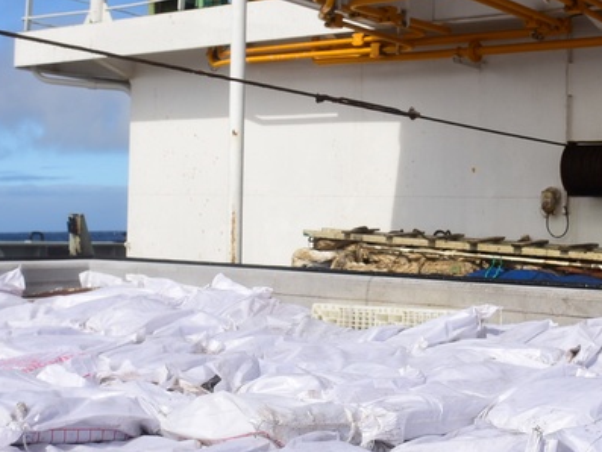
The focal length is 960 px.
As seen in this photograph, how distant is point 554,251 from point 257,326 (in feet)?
9.48

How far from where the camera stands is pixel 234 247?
7420 mm

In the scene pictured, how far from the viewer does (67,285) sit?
22.8 ft

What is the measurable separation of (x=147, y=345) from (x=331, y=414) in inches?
57.3

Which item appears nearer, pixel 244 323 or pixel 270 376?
pixel 270 376

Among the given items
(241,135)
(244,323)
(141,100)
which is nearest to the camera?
(244,323)

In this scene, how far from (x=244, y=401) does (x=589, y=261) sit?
14.4ft

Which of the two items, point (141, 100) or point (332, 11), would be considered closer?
point (332, 11)

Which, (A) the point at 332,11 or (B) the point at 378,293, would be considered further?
(A) the point at 332,11

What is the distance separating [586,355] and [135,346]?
6.49 ft

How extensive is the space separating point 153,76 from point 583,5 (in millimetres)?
5338

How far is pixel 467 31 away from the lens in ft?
28.3

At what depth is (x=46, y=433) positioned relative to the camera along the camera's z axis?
3.02 meters

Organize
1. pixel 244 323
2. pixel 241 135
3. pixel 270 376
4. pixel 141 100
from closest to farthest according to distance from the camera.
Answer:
1. pixel 270 376
2. pixel 244 323
3. pixel 241 135
4. pixel 141 100

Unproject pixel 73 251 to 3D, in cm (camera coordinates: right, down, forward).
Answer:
(-220, 25, 961)

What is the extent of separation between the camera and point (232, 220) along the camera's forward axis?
7419mm

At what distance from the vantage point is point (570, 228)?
320 inches

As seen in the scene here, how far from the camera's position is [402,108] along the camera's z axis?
9.16 meters

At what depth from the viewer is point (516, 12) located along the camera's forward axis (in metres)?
7.60

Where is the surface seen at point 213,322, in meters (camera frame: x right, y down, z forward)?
(-0.45, 0.50, 5.03)

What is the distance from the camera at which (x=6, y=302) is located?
18.4 ft

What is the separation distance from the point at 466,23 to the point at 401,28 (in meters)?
0.61

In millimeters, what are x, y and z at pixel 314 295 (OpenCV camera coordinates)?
(93, 435, 6028)
